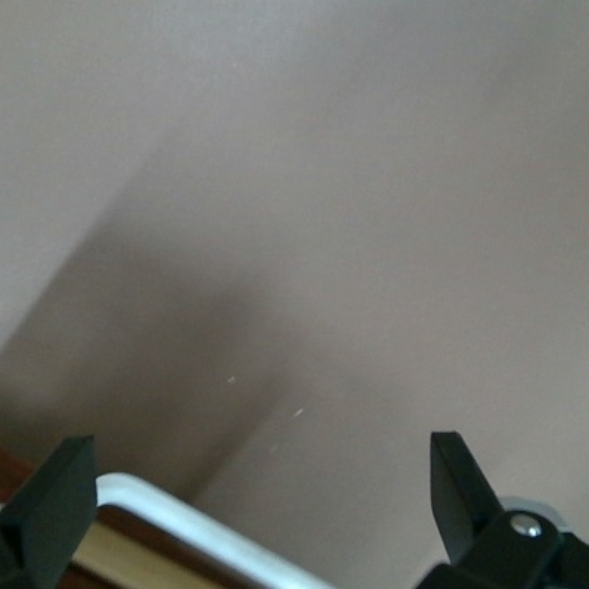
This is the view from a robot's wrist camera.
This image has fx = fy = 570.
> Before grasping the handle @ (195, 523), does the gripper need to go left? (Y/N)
Y
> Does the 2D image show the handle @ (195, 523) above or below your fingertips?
below
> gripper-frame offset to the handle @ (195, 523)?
left 3.6 cm, down 8.0 cm and forward 8.4 cm
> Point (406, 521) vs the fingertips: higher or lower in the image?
lower
